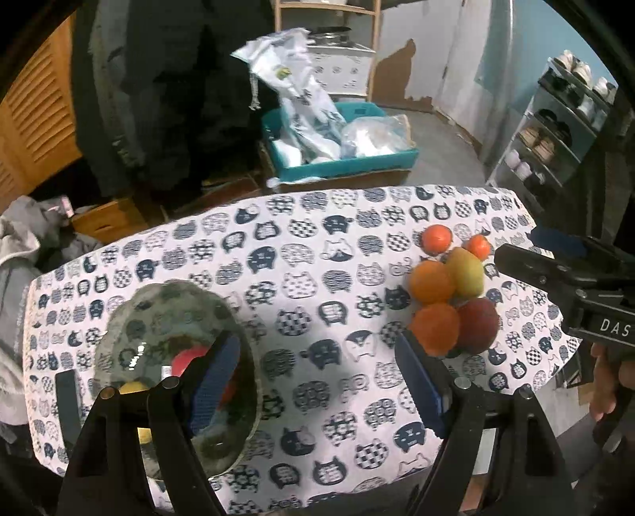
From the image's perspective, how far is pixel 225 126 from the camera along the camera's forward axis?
47.9cm

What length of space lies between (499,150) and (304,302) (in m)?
1.544

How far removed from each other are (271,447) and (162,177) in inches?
21.43

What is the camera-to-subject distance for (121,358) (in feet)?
0.827

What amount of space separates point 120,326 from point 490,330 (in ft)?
1.686

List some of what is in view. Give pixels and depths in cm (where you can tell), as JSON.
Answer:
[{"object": "cat-print tablecloth", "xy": [302, 246], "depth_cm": 32.7}, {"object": "teal crate", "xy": [341, 167], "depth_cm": 48.4}, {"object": "glass bowl", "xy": [159, 302]}, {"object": "yellow-green mango", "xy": [465, 274], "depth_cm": 29.3}]

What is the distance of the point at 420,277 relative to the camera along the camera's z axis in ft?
0.958

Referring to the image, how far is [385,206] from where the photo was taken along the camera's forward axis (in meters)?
0.380

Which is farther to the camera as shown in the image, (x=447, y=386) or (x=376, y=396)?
(x=376, y=396)

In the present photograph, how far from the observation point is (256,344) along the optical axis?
262mm

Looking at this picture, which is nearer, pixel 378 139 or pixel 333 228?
pixel 333 228

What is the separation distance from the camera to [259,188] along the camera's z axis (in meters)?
0.681

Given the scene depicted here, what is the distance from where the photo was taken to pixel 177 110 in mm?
361

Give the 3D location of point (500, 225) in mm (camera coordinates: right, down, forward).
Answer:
(390, -90, 401)

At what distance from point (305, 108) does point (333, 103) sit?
0.214 m

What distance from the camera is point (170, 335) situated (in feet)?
0.919

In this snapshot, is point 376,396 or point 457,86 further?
point 457,86

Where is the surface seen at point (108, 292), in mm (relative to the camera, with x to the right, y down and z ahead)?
(-339, 41, 290)
